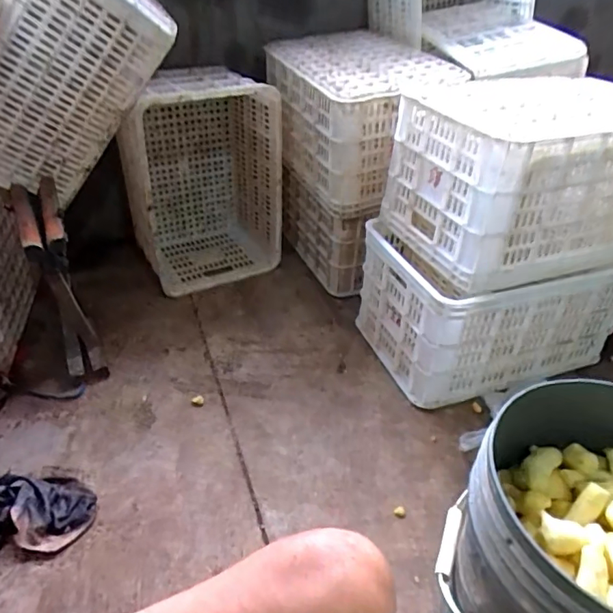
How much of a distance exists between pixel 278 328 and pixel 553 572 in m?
0.90

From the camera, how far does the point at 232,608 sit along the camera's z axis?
31.0cm

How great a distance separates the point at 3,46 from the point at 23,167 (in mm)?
249

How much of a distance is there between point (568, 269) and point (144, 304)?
1027 mm

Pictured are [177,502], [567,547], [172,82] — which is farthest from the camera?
[172,82]

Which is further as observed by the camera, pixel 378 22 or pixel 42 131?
pixel 378 22

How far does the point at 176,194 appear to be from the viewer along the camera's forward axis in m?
1.54

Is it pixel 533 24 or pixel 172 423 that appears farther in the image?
pixel 533 24

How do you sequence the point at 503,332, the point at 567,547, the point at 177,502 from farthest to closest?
the point at 503,332 > the point at 177,502 > the point at 567,547

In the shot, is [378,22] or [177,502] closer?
[177,502]

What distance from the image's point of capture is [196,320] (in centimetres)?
130.1

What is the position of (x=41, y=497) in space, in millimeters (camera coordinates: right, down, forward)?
(-449, 324, 858)

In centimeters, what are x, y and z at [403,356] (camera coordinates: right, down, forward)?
(21.5, 11.0, 111.7)

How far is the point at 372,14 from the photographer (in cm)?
163.3

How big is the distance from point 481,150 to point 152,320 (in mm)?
896

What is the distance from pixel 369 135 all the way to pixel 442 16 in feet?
1.95

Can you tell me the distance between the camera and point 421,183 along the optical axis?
1.00 meters

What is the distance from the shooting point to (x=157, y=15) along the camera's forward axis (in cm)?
108.7

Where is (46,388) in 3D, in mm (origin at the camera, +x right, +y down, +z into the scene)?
(-572, 180, 1111)

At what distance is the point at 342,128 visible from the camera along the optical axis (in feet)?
3.61

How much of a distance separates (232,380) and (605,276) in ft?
2.69

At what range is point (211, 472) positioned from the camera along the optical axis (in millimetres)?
947

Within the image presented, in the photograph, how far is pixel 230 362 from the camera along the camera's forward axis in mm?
1177
